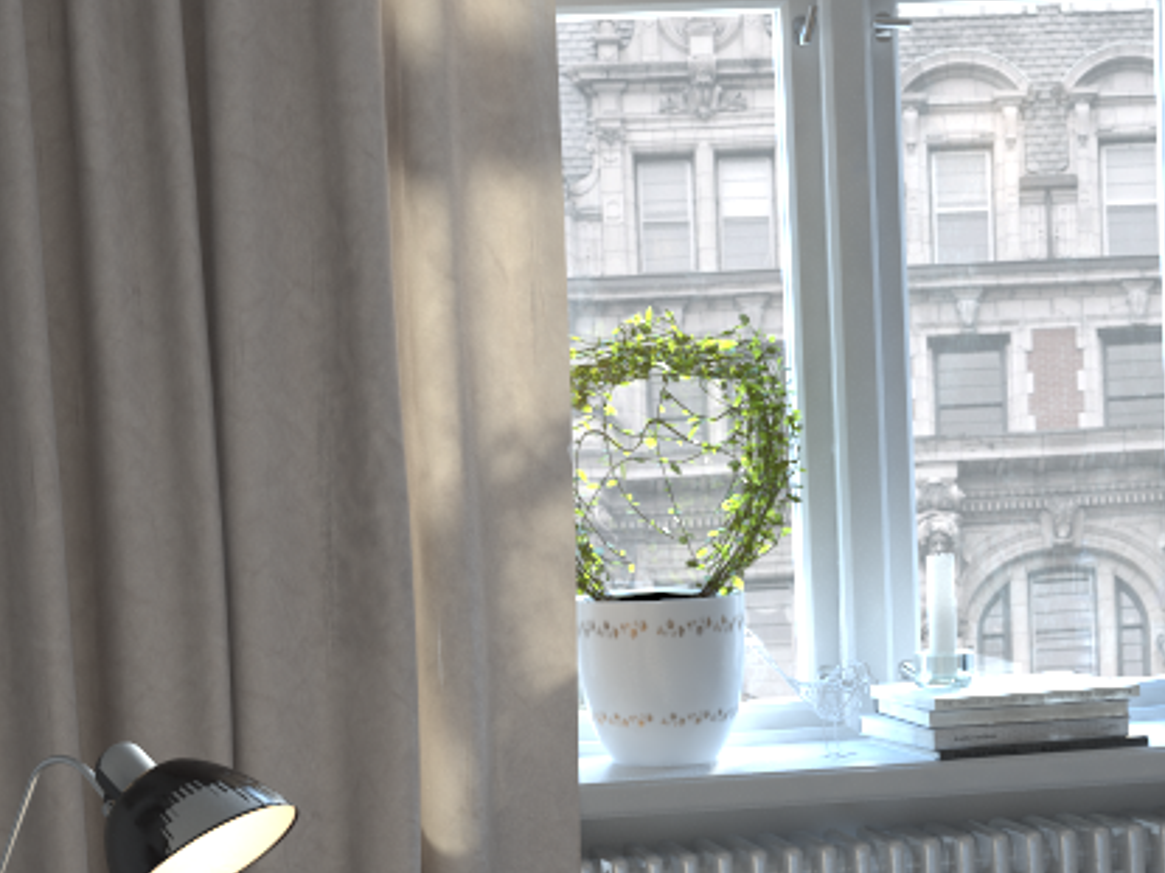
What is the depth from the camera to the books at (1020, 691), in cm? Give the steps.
Edge pixels: (875, 696), (1137, 683)
True span parallel to the image plane ≈ 33.2 cm
Apparent span = √((1137 - 875)² + (696 - 683)²) = 262 px
Focal length ≈ 2490 px
Distance from the camera = focal length · true span / apparent span = 2490 · 33.2 / 262 = 315.5 cm
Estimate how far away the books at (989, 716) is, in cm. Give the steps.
Edge pixels: (877, 716), (1129, 712)
True span parallel to the image plane ≈ 31.8 cm
Apparent span = √((1129 - 877)² + (716 - 712)²) = 252 px
Distance from the camera = focal length · true span / apparent span = 2490 · 31.8 / 252 = 314.2 cm
